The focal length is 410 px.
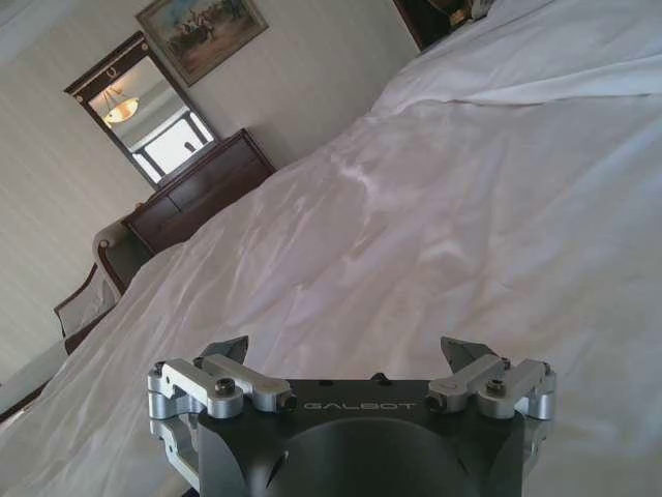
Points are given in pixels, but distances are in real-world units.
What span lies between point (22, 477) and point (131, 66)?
10.744ft

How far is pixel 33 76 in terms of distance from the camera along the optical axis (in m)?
3.06

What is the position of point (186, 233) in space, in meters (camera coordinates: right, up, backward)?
(-1.073, 0.145, -3.108)

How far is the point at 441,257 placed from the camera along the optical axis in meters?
0.36

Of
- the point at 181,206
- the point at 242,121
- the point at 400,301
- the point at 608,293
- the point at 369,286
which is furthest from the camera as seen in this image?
the point at 242,121

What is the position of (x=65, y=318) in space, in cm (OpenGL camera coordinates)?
(-226.4, -57.2, -349.1)

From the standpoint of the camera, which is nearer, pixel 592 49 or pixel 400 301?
pixel 400 301

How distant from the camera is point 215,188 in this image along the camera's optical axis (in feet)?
9.95

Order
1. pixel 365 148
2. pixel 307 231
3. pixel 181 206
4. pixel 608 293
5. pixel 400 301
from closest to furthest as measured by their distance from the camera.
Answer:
pixel 608 293, pixel 400 301, pixel 307 231, pixel 365 148, pixel 181 206

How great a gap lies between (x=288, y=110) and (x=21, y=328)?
3056 mm

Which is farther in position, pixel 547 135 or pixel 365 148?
pixel 365 148

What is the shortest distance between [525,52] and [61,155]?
11.963ft

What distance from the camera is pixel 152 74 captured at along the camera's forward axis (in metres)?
3.14

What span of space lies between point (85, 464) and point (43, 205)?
11.896ft

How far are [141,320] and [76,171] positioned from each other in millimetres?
3063

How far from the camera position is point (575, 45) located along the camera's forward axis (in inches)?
18.60

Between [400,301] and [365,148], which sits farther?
[365,148]

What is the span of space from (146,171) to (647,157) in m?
3.54

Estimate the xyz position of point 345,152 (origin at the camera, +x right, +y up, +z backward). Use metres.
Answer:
(0.053, 0.271, -1.104)

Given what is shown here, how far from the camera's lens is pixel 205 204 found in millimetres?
3058

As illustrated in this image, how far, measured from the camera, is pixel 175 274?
1033 millimetres

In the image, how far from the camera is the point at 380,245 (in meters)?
0.45

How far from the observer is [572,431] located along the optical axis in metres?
0.19
